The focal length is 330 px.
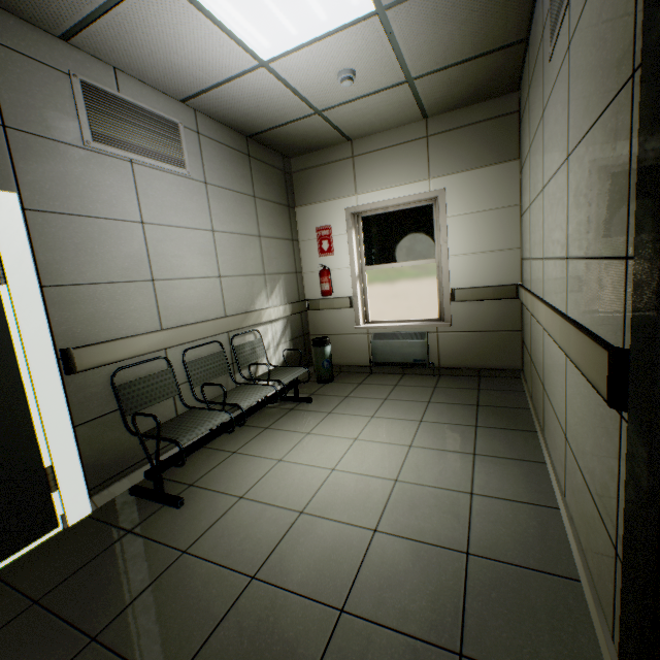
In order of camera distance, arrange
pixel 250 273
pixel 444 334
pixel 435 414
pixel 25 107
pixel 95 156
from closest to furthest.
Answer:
1. pixel 25 107
2. pixel 95 156
3. pixel 435 414
4. pixel 250 273
5. pixel 444 334

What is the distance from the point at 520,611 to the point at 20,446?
2833mm

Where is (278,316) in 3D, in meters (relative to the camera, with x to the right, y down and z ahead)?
(-0.70, -0.19, 4.52)

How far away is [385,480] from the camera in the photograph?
2.40m

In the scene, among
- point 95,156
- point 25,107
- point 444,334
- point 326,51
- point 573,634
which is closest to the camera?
point 573,634

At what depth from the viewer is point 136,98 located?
2.79 m

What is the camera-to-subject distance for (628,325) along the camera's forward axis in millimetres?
968

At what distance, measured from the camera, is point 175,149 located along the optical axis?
3.11 meters

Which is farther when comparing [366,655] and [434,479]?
[434,479]

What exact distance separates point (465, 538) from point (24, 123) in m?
3.66

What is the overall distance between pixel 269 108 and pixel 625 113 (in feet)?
11.1

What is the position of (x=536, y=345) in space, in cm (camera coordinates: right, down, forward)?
(179, 14, 286)

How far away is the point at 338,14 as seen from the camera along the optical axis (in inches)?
91.2

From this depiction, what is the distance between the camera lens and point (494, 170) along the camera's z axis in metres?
3.89

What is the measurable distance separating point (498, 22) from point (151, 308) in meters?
3.61

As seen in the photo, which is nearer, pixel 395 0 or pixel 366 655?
pixel 366 655

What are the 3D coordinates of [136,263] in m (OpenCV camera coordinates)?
(-1.61, -0.56, 2.75)

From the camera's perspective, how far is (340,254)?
489cm

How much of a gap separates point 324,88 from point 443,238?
85.8 inches

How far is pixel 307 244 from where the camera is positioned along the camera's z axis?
5090 millimetres

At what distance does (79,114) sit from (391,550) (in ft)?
11.6

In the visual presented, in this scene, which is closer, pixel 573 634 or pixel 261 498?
pixel 573 634

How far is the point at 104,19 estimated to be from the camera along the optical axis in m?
2.15
